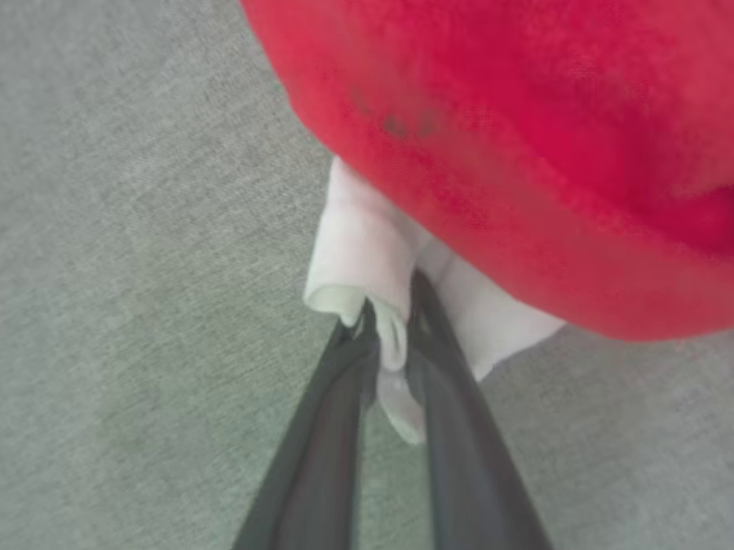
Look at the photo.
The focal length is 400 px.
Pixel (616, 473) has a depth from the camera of 4in.
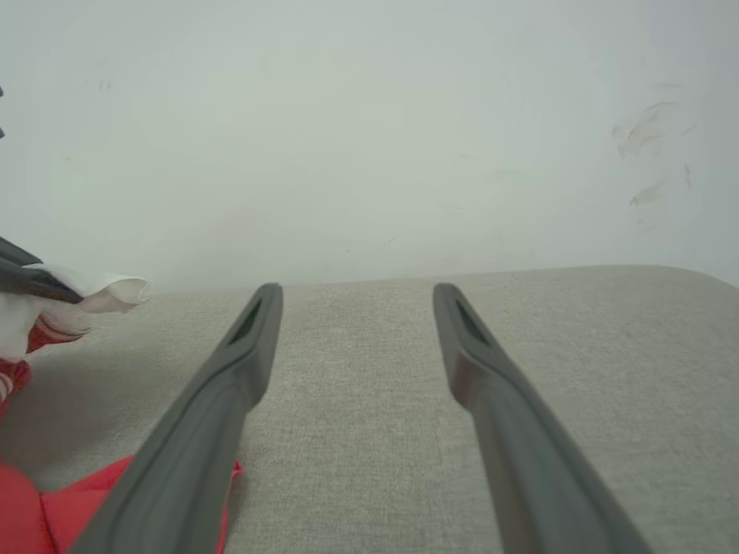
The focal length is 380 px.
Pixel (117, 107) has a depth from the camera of 20in.
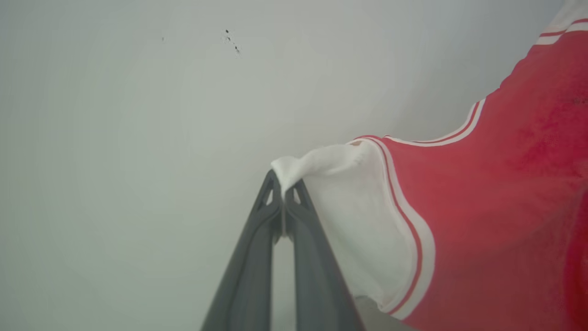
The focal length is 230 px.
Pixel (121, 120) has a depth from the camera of 14in.
